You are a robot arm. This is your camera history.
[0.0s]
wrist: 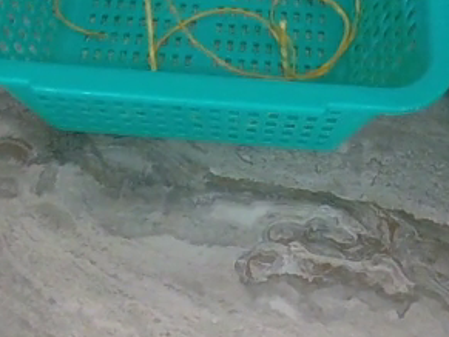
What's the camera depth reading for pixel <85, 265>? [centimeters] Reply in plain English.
That's 35.4 centimetres.

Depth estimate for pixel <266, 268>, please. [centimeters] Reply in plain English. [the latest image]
Maybe 35.5 centimetres.

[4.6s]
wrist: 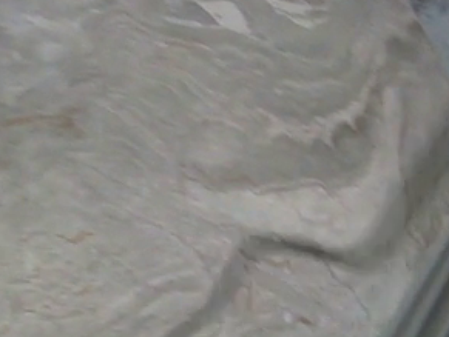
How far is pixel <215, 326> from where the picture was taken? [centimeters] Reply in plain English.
26.8 centimetres, roughly.

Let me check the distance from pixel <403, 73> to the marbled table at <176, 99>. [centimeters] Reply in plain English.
Approximately 23.5 centimetres.

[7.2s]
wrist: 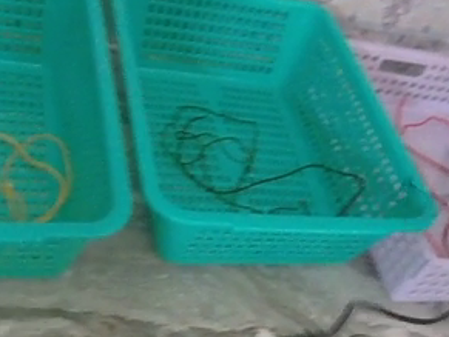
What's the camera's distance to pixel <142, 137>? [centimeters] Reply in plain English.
Maybe 48.7 centimetres.

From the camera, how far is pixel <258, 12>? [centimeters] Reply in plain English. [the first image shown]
Somewhere near 44.8 centimetres.

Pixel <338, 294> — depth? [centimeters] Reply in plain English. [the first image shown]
I'd say 34.8 centimetres.

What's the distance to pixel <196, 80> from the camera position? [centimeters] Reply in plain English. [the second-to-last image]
Roughly 31.5 centimetres.

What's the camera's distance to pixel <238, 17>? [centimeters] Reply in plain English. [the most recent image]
Somewhere near 71.6 centimetres.

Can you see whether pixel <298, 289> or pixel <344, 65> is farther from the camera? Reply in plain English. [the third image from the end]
Pixel <344, 65> lies farther out.

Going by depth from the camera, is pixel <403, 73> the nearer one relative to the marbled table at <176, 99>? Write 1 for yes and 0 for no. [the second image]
0

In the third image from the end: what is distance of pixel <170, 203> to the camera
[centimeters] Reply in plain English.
Estimated at 37.5 centimetres.

